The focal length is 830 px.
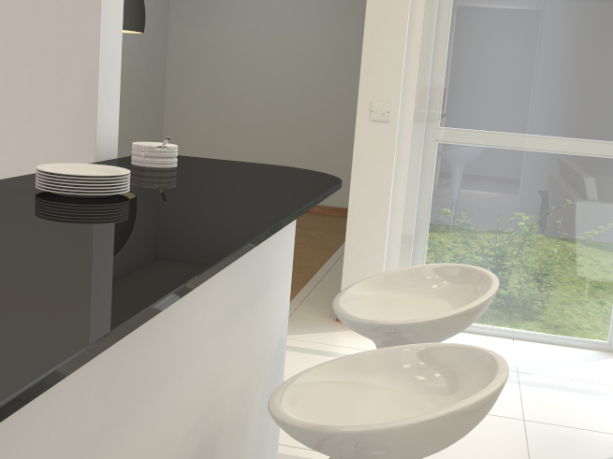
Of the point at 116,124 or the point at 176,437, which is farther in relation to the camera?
the point at 116,124

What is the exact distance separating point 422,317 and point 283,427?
872mm

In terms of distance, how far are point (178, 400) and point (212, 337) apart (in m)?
0.20

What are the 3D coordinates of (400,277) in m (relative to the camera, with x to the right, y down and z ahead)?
(0.28, 0.14, 2.49)

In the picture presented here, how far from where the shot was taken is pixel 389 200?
201 inches

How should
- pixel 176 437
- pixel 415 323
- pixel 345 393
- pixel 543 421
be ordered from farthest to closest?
pixel 543 421
pixel 415 323
pixel 345 393
pixel 176 437

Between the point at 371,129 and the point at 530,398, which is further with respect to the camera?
the point at 371,129

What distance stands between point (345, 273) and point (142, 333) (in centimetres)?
397

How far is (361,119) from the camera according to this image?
16.6 ft

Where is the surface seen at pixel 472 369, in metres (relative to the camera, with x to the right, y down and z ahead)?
(0.33, 0.28, 1.65)

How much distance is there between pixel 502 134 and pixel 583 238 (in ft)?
2.64

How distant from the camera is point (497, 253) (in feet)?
17.0

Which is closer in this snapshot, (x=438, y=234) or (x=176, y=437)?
(x=176, y=437)

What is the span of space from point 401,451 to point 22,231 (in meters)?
0.75

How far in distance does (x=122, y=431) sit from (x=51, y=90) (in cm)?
149

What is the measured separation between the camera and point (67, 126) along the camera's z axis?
248 centimetres

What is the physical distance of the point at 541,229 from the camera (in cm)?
511

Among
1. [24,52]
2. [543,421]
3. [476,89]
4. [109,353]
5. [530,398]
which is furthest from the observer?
[476,89]

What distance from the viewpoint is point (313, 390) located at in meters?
1.66

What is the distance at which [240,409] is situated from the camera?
1.99 metres

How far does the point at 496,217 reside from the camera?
515 cm

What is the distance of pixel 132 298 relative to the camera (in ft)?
3.46

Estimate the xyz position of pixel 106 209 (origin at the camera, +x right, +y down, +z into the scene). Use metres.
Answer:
(-0.41, -0.04, 1.68)
